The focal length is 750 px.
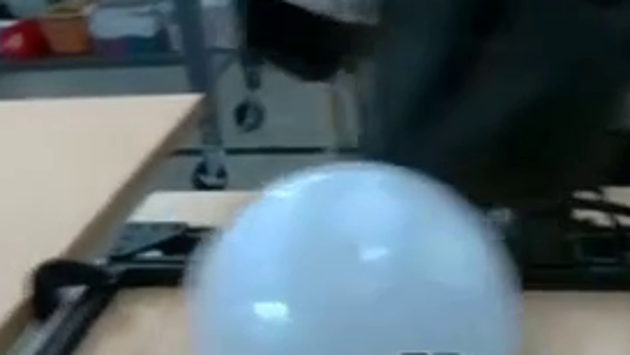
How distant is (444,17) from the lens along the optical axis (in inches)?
7.71

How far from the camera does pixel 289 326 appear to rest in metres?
0.12

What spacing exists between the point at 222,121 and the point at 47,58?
2.137 ft

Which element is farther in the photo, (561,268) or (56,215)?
(56,215)

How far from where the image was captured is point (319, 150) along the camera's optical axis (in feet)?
8.85

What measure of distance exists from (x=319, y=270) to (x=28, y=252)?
660 millimetres

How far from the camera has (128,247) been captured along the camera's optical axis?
681mm

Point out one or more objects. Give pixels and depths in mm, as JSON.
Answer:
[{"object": "globe", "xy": [354, 298], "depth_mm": 124}]

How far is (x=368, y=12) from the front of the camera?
0.23 m

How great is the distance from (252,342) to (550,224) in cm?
51.3

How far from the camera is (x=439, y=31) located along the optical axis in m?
0.20

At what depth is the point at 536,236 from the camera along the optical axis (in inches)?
23.40

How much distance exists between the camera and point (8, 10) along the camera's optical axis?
3.10 metres

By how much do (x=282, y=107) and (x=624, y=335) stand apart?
2.65 m

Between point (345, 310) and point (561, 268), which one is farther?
point (561, 268)

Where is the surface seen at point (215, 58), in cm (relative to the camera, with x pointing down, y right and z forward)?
(-39.4, -32.8, 260.2)

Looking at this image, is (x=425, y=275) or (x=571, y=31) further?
(x=571, y=31)

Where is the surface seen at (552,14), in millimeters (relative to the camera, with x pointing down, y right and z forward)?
(-41, 60, 189)
